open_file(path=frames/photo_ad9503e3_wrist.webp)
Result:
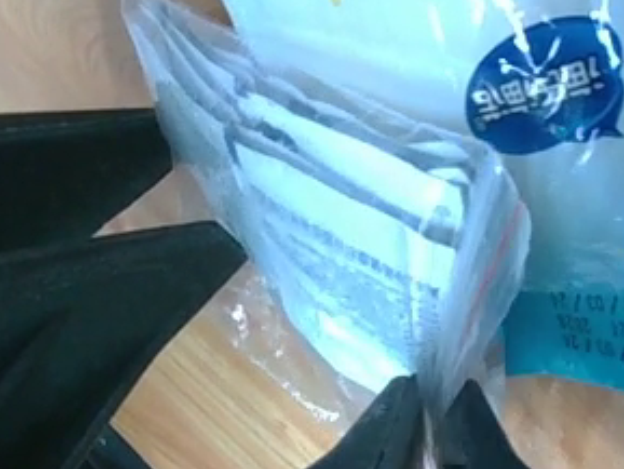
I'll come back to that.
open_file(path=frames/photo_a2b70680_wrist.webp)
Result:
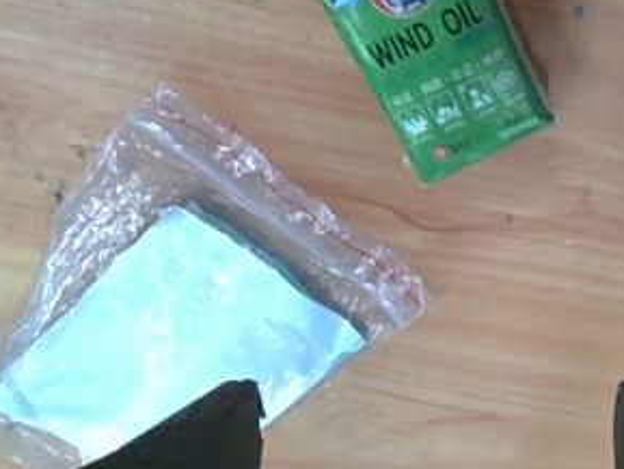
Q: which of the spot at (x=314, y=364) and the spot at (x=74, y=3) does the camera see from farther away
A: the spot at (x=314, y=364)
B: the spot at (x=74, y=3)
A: A
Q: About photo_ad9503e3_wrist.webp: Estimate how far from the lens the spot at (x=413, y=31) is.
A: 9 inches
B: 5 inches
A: B
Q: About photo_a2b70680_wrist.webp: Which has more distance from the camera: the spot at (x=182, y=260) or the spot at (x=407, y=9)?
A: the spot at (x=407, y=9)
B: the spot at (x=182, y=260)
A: B
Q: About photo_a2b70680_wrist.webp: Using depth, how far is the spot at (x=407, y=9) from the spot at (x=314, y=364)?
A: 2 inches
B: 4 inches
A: B
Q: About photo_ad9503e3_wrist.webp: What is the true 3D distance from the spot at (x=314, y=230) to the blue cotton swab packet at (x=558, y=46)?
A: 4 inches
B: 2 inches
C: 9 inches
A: B
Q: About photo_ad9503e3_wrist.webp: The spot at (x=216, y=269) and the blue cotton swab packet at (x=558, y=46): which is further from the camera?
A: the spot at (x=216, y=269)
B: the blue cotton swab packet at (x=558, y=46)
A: A
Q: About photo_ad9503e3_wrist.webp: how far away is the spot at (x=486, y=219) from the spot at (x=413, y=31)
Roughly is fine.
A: 1 inch
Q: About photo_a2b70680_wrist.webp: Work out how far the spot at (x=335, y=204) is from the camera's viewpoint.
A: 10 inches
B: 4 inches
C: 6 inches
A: A
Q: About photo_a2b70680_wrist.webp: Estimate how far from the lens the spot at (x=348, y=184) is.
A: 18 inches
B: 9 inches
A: B
